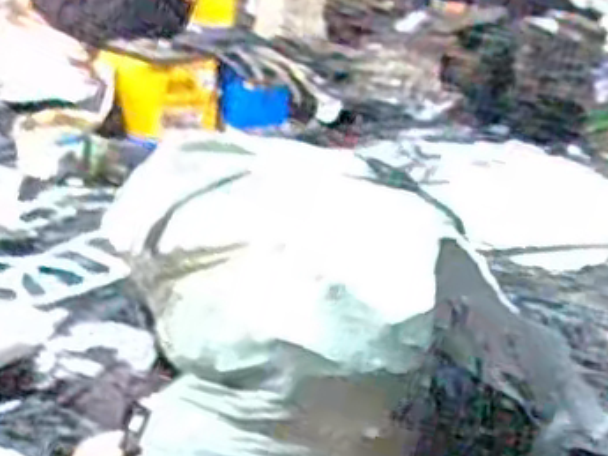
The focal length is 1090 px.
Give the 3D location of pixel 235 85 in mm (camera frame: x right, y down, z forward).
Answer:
(-178, -371, 2861)

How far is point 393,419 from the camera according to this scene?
123.6 centimetres

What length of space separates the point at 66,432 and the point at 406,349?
547 millimetres

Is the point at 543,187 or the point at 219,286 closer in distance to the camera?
the point at 219,286

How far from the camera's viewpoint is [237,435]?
1.324 meters

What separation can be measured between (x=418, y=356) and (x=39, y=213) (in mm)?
1360

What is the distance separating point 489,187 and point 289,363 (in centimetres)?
160.1

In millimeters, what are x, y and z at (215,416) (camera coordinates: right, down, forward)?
(-114, 244, 1402)

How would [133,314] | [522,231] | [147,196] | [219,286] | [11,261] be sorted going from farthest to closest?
[522,231] → [11,261] → [133,314] → [147,196] → [219,286]

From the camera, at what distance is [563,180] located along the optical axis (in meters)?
2.819

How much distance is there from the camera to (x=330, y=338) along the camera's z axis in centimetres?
125.6

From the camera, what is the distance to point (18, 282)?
1956 millimetres

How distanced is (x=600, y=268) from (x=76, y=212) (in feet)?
3.839

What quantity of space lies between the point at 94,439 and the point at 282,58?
5.324ft

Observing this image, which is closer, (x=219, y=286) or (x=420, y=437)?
(x=420, y=437)

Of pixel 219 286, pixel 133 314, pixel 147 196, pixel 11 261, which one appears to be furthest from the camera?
pixel 11 261

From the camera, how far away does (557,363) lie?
1.500 meters

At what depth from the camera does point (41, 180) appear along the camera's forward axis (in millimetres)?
2514

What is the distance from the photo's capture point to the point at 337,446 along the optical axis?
48.97 inches

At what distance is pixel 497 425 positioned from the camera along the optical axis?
1247mm

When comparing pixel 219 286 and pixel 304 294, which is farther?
pixel 219 286

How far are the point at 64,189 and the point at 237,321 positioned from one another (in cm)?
125.4

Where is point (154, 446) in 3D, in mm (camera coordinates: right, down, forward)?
(-198, 288, 1431)
